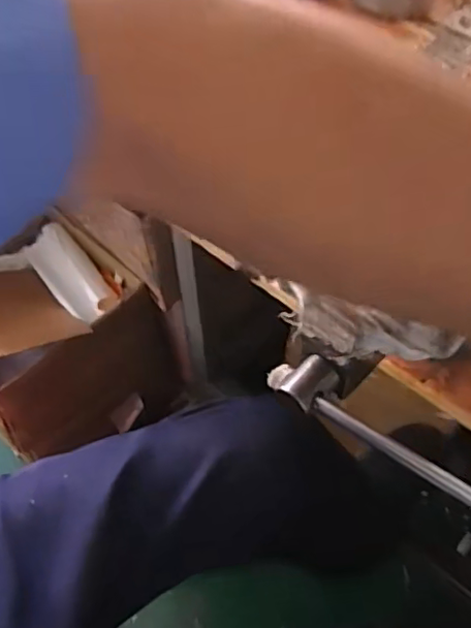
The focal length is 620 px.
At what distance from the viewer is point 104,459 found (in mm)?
501

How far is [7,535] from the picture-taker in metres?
0.452

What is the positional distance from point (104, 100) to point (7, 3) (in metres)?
0.030

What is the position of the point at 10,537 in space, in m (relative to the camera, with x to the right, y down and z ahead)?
(-0.174, 0.174, 0.449)

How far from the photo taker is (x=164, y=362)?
3.403 feet

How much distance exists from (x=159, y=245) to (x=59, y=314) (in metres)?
0.215

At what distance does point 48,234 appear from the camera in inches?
44.56

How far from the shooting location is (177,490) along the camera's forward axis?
1.551 feet

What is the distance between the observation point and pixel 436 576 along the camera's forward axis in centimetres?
101.5

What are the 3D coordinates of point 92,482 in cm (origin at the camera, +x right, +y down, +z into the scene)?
(-11.5, 13.8, 47.8)

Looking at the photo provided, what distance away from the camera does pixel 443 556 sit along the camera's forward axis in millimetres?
1037

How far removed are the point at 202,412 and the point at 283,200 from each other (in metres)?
0.375

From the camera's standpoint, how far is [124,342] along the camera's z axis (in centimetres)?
102.5

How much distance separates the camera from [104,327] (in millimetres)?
1020

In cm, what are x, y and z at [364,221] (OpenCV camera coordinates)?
(3.7, -2.4, 19.2)
